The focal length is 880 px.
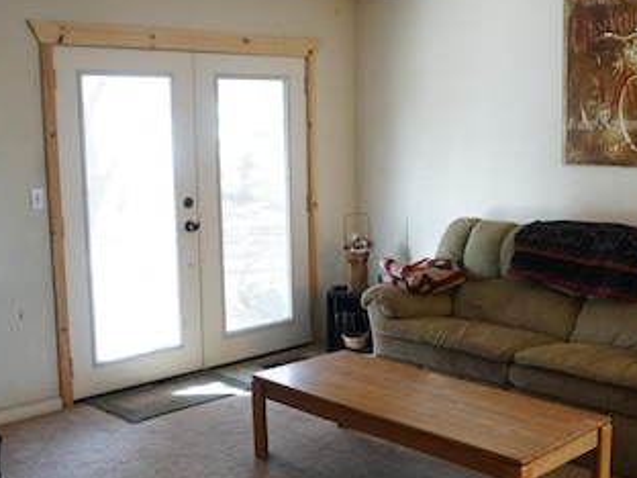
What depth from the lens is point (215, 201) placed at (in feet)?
17.9

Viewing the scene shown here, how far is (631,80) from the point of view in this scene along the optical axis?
4.57 metres

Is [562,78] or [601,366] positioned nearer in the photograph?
[601,366]

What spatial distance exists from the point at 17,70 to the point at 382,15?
8.04 ft

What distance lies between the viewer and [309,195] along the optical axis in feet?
19.6

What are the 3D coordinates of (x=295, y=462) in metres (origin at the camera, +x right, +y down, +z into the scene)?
(-0.10, 1.01, 4.00)

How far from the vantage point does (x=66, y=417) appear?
15.6 ft

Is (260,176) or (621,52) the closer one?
(621,52)

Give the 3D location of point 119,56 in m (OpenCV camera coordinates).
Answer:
(-1.10, -1.01, 4.95)

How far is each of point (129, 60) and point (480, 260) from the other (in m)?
2.29

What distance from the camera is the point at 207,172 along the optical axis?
540cm

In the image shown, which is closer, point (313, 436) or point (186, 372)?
point (313, 436)

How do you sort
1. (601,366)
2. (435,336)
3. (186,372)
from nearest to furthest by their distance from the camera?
(601,366) < (435,336) < (186,372)

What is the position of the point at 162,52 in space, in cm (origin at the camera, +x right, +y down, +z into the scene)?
(-89, -107, 511)

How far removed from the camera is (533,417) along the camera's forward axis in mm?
3402

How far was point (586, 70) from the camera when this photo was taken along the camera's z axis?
15.6 ft

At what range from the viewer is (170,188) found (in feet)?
17.2

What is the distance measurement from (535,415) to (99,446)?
2.14 metres

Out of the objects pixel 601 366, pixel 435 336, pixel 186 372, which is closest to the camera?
pixel 601 366

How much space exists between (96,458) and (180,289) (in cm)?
141

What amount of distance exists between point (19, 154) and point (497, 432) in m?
2.87

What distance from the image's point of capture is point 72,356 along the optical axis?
4940mm

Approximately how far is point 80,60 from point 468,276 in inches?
97.6
